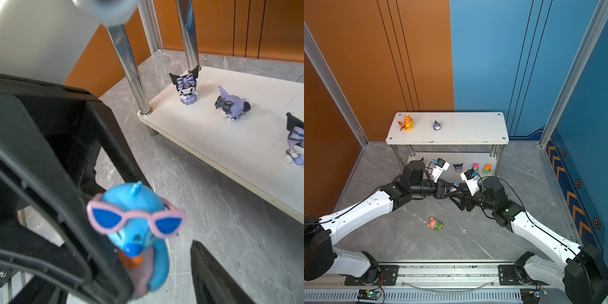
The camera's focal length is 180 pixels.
Q1. In the eye-in-hand camera, how far vertically is the blue creature located at (136, 234) from the gripper's approach line?
a. down 0.041 m b. up 0.041 m
A1. b.

Q2. Measure the sideways offset of the blue creature located at (136, 234) from the jaws. In metres, please.
A2. right 0.002 m

